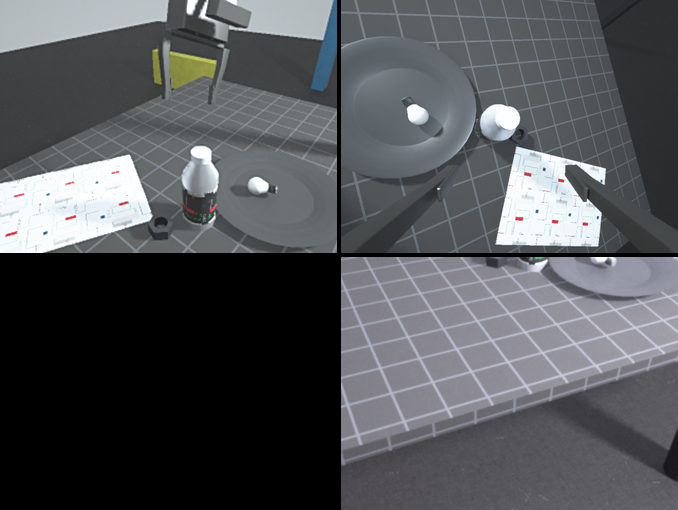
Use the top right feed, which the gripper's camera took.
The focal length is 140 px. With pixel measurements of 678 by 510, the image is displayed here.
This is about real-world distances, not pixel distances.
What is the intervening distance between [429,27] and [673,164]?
2.46 m

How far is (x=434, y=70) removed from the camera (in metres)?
0.29

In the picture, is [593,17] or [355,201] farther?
[593,17]

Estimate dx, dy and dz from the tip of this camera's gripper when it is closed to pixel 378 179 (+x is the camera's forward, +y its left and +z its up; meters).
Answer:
(0.131, 0.230, -0.056)

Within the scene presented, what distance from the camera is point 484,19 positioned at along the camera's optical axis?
13.70 inches

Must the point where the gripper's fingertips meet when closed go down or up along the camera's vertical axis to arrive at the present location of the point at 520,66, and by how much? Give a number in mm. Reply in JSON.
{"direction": "up", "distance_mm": 188}

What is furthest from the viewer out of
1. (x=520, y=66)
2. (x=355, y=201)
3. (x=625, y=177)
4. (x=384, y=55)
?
(x=625, y=177)

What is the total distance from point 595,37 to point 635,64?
5.134ft

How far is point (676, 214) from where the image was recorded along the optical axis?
153.7 cm

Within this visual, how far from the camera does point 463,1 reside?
334mm

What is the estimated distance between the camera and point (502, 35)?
1.180 feet

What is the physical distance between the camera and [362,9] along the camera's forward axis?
26.7 cm

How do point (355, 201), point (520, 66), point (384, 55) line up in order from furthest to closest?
1. point (520, 66)
2. point (384, 55)
3. point (355, 201)

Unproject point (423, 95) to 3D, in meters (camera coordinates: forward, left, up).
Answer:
(0.284, 0.169, 0.060)

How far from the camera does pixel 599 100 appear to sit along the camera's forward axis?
45.2 centimetres

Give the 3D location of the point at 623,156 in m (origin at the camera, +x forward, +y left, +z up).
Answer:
(0.464, -0.367, -0.095)

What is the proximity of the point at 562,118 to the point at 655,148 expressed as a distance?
5.952 ft

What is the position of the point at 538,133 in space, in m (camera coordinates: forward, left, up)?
(0.367, -0.073, -0.017)

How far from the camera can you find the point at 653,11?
1.78 meters

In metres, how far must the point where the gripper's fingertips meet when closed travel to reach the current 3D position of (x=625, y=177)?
0.51

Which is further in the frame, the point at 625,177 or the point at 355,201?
the point at 625,177

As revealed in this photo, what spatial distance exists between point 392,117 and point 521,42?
33.8cm

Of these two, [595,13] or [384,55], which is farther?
[595,13]

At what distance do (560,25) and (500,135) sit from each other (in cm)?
41.2

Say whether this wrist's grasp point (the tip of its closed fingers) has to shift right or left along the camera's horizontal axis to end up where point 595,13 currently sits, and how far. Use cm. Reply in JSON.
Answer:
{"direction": "right", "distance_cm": 28.7}

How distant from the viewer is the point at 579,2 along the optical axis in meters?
0.47

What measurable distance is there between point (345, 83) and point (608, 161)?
63.4 centimetres
